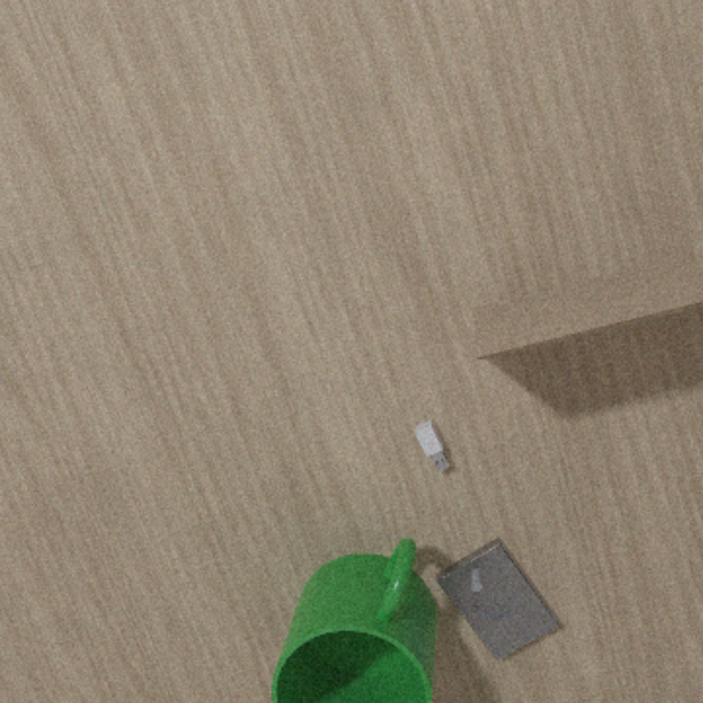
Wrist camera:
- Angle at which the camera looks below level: 72°
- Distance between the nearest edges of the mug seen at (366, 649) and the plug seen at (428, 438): 4.2 centimeters
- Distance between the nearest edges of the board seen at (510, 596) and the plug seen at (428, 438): 5.9 centimeters
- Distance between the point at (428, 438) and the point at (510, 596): 12.0 centimeters
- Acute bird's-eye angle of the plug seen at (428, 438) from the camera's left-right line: 63°
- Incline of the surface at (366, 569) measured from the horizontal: 90°
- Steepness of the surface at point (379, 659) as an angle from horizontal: 0°
